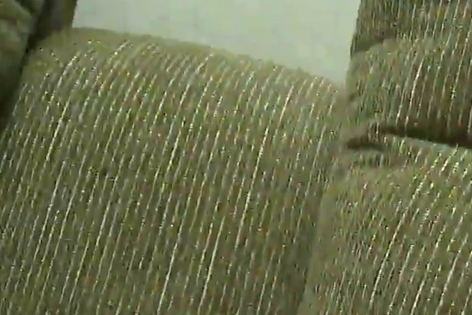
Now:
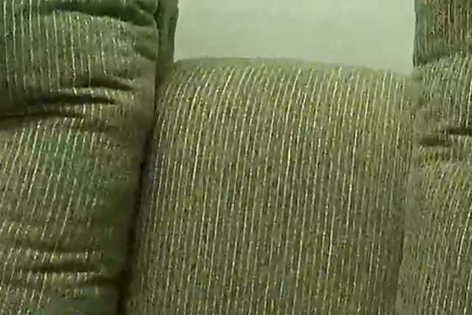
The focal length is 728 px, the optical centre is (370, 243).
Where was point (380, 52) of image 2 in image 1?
[319, 61]
